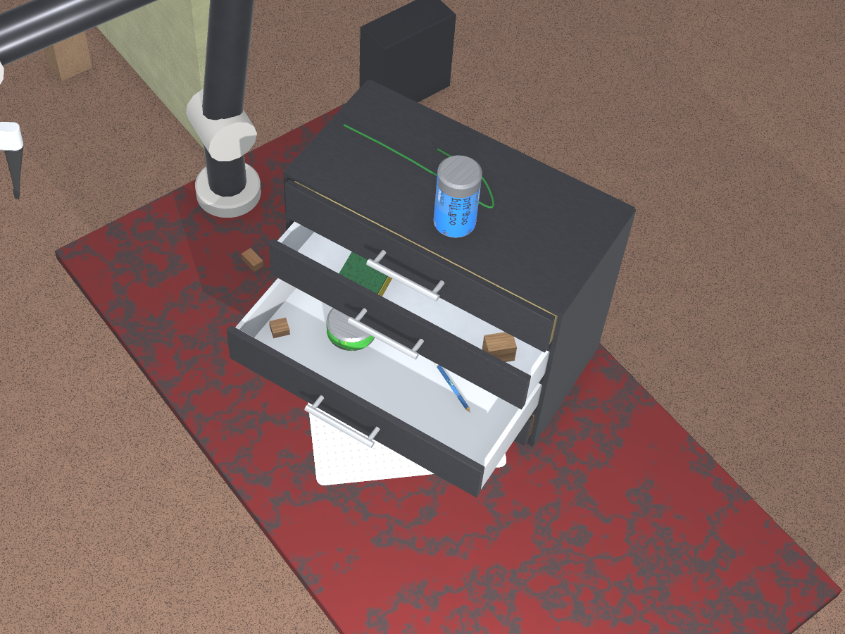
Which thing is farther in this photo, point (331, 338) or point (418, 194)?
point (331, 338)

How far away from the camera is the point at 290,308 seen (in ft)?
7.684

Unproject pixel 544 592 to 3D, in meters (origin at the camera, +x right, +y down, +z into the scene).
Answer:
(0.196, 0.441, 2.177)

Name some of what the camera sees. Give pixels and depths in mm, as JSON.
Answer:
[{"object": "can", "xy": [457, 196], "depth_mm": 2000}]

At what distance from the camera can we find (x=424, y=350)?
2167 mm

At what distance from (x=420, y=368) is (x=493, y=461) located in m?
0.233

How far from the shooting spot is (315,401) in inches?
87.32

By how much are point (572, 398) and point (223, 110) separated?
2.616ft

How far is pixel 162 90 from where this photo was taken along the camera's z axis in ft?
13.043

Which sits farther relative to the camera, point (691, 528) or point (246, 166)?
point (246, 166)

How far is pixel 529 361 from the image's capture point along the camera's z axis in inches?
86.08

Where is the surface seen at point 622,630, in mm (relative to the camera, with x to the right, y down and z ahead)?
(316, 496, 2145)

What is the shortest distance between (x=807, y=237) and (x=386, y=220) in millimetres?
2094

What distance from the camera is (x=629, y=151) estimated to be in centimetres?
400.7

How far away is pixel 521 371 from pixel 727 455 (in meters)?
1.509

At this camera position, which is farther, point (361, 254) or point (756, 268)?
point (756, 268)

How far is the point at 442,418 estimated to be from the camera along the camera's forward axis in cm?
222.9

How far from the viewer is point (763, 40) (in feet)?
14.135
